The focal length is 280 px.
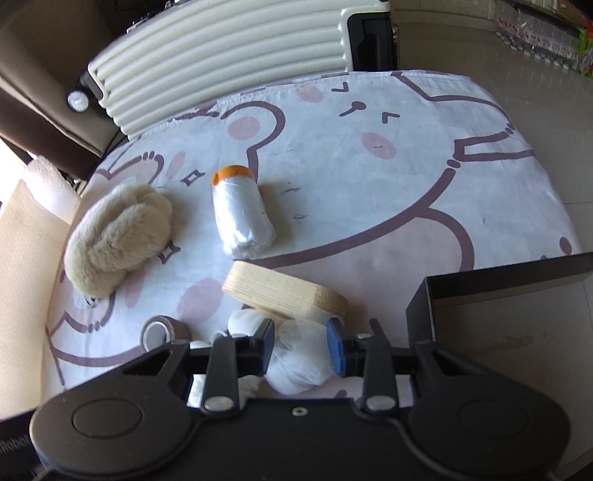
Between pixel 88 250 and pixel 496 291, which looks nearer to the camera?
pixel 496 291

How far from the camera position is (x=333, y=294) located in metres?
0.173

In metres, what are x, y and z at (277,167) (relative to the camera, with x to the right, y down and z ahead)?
(-0.026, -0.096, 0.283)

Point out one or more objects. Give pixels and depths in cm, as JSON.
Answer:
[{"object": "black box", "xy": [482, 296], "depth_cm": 16.8}, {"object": "ribbed cream suitcase", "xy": [230, 63], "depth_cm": 31.5}]

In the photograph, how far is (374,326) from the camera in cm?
19.3

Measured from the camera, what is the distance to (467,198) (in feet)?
0.718

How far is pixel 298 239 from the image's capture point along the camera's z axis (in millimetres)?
238

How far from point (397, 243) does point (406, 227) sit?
0.70 inches

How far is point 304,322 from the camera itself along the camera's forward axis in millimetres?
168

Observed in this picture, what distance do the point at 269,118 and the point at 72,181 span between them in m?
0.472

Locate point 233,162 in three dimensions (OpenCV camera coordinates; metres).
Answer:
(-0.080, -0.110, 0.302)

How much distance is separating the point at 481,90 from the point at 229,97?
1.237 feet

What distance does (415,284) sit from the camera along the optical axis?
0.199m

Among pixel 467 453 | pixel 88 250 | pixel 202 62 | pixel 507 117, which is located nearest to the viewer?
pixel 467 453

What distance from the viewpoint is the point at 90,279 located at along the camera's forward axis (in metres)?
0.221

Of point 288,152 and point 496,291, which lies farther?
point 288,152

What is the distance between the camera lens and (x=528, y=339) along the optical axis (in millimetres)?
155

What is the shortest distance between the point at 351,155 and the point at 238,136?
15.1 centimetres
